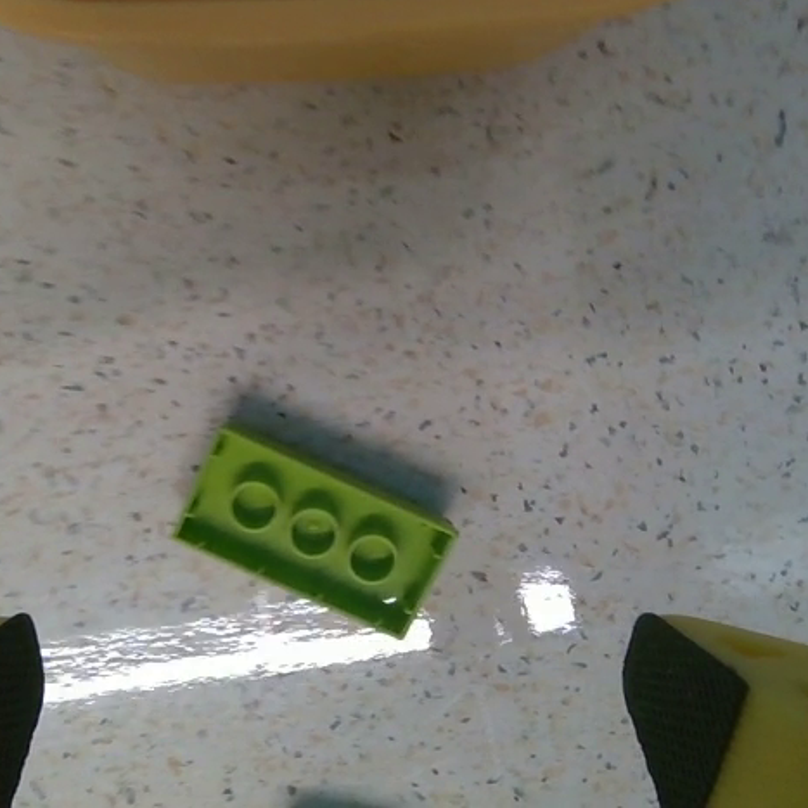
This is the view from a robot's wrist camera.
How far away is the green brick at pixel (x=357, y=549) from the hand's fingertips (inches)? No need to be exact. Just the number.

3

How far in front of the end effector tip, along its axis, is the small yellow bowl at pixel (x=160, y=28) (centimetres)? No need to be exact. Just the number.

5

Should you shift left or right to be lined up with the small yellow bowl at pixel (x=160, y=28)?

left

